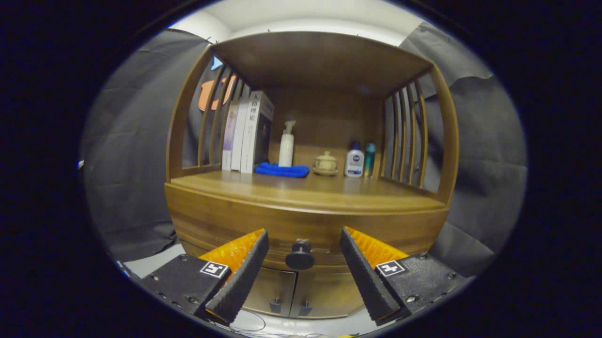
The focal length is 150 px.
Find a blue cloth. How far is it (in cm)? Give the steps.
Location: (268, 169)
Edges: (256, 168), (308, 172)
Span in the image = √((308 − 256)² + (172 − 168)²) = 52 px
True span ≈ 15.8 cm
Distance from the camera = focal length × true span / span in the image = 150 × 15.8 / 52 = 45.6 cm
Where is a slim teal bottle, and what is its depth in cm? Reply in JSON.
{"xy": [370, 147], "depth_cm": 53.9}
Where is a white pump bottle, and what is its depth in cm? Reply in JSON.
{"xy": [285, 158], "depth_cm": 52.4}
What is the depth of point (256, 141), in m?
0.442
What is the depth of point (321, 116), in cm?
57.9
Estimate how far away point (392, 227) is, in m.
0.194
